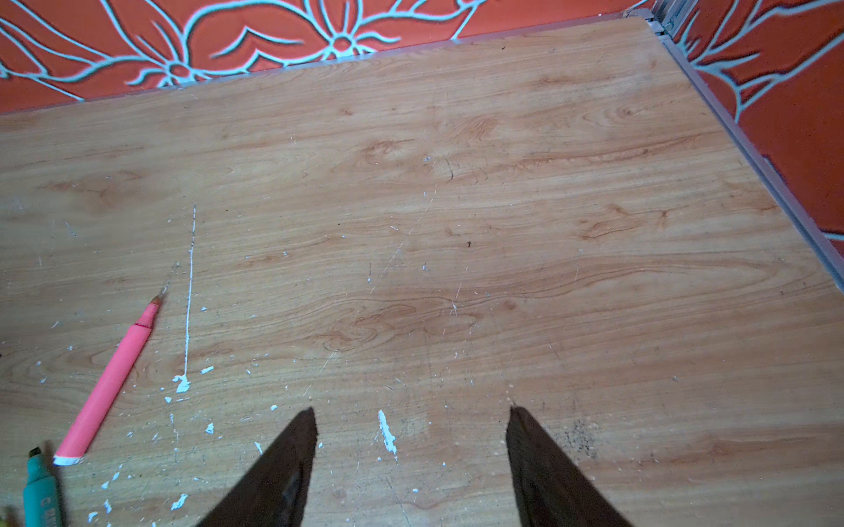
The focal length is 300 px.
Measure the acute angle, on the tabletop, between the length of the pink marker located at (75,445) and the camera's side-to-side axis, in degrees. 77
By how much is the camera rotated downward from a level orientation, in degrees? 67
